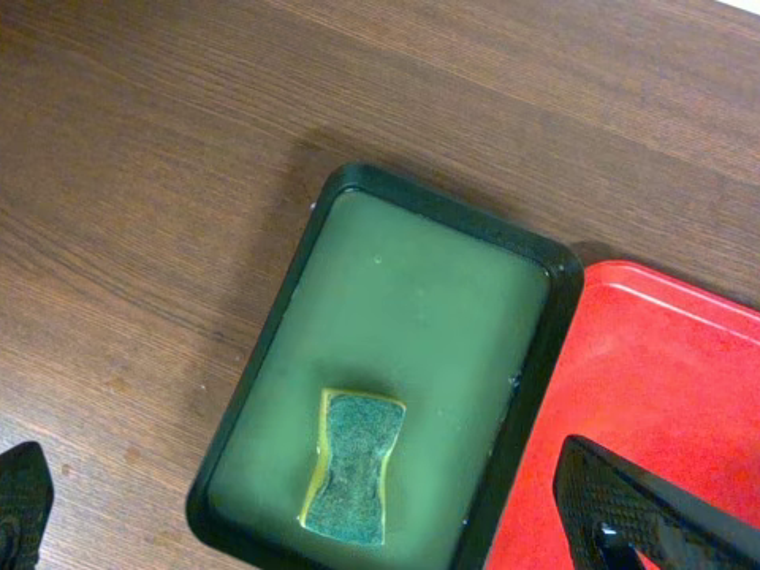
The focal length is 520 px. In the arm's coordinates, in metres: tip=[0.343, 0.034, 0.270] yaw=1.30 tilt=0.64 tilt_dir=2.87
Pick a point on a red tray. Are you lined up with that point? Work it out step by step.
Red tray: at (680, 385)
Spot straight below the gripper: (303, 405)
Error right in the picture ≈ 0.275 m
Error up in the picture ≈ 0.014 m
Picture right, in the arm's axes = (cos(yaw), sin(yaw)) = (cos(1.30), sin(1.30)) = (0.267, 0.964)
Picture up, in the arm's axes = (-sin(yaw), cos(yaw)) = (-0.964, 0.267)
Move = error right × picture right + error up × picture up = 0.275 × (0.267, 0.964) + 0.014 × (-0.964, 0.267) = (0.060, 0.269) m
New position = tip + move = (0.343, 0.034) + (0.060, 0.269) = (0.403, 0.303) m
Length of the move = √(0.060² + 0.269²) = 0.276 m
Lined up (within 0.02 m)? 0.276 ≥ 0.02, so no
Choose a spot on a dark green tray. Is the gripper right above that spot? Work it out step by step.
Dark green tray: at (222, 535)
Spot straight below the gripper: (303, 405)
Error right in the picture ≈ -0.053 m
Error up in the picture ≈ -0.085 m
Picture right, in the arm's axes = (cos(yaw), sin(yaw)) = (cos(1.30), sin(1.30)) = (0.267, 0.964)
Picture up, in the arm's axes = (-sin(yaw), cos(yaw)) = (-0.964, 0.267)
Move = error right × picture right + error up × picture up = -0.053 × (0.267, 0.964) + (-0.085) × (-0.964, 0.267) = (0.068, -0.074) m
New position = tip + move = (0.343, 0.034) + (0.068, -0.074) = (0.411, -0.040) m
Length of the move = √(0.068² + (-0.074)²) = 0.100 m
Lined up (within 0.02 m)? 0.100 ≥ 0.02, so no
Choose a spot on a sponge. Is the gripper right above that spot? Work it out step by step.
Sponge: at (342, 515)
Spot straight below the gripper: (303, 405)
Error right in the picture ≈ 0.025 m
Error up in the picture ≈ -0.069 m
Picture right, in the arm's axes = (cos(yaw), sin(yaw)) = (cos(1.30), sin(1.30)) = (0.267, 0.964)
Picture up, in the arm's axes = (-sin(yaw), cos(yaw)) = (-0.964, 0.267)
Move = error right × picture right + error up × picture up = 0.025 × (0.267, 0.964) + (-0.069) × (-0.964, 0.267) = (0.073, 0.006) m
New position = tip + move = (0.343, 0.034) + (0.073, 0.006) = (0.416, 0.040) m
Length of the move = √(0.073² + 0.006²) = 0.073 m
Lined up (within 0.02 m)? 0.073 ≥ 0.02, so no
